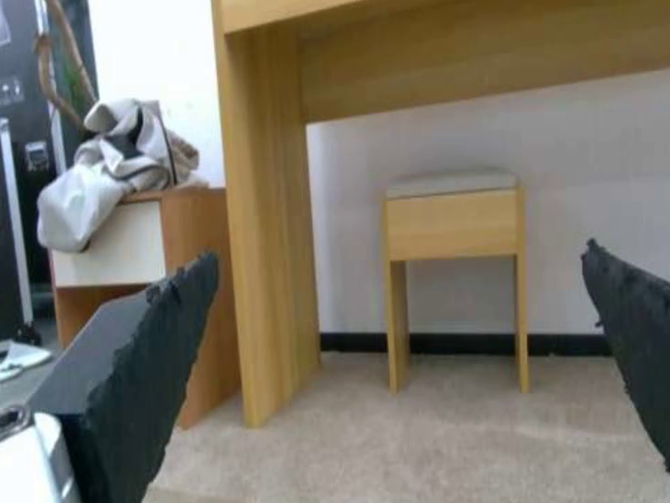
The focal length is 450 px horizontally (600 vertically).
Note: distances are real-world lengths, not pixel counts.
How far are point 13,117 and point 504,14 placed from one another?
2.422 meters

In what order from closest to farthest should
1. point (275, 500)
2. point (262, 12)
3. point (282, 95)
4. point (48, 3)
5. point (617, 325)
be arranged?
point (617, 325) → point (275, 500) → point (262, 12) → point (282, 95) → point (48, 3)

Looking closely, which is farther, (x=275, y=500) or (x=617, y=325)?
(x=275, y=500)

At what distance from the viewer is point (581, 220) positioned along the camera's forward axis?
1179mm

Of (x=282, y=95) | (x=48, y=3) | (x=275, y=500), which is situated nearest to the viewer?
(x=275, y=500)

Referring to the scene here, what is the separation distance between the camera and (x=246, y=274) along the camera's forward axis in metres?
1.056

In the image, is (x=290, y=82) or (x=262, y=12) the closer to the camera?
(x=262, y=12)

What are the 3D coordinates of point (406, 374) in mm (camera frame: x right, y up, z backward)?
(199, -255, -1227)

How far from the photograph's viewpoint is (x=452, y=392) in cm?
109.8

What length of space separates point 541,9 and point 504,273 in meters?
0.524

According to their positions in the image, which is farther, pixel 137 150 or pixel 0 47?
pixel 0 47

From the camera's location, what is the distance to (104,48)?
1761 mm

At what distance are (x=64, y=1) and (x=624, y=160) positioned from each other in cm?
254.0

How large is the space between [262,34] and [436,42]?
1.476 feet

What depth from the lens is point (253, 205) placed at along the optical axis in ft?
3.598

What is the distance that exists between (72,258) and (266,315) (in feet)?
1.627

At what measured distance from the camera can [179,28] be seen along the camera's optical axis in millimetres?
1627

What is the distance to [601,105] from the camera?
114.7 cm

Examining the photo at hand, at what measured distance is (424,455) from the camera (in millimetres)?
867

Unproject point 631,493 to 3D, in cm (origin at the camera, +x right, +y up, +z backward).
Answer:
(48.2, -29.5, -68.5)

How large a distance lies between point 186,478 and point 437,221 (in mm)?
690

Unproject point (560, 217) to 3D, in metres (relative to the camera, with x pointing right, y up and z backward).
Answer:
(0.623, 0.071, -1.198)

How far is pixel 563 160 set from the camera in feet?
3.899
